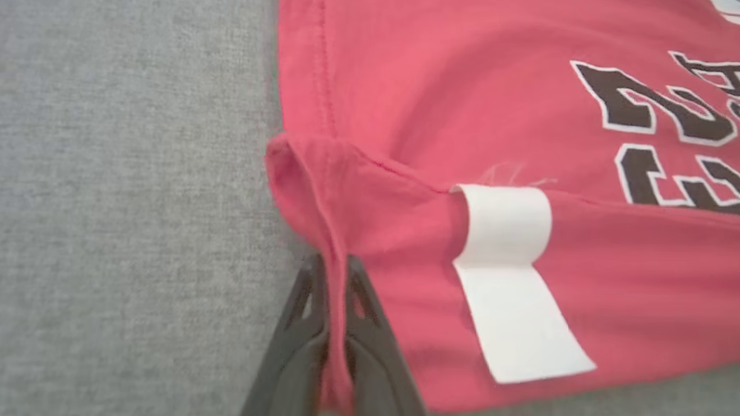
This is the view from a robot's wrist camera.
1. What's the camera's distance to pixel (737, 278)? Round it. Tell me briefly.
Pixel (737, 278) sits about 15 centimeters away.
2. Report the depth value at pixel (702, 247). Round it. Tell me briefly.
I'd estimate 15 centimeters.
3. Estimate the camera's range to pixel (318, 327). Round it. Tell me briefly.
Its depth is about 8 centimeters.
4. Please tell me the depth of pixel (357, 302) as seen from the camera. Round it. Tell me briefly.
Estimated at 9 centimeters.
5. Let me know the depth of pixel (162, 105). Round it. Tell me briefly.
Estimated at 12 centimeters.
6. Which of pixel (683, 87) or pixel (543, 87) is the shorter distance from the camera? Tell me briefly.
It looks like pixel (543, 87) is nearer.
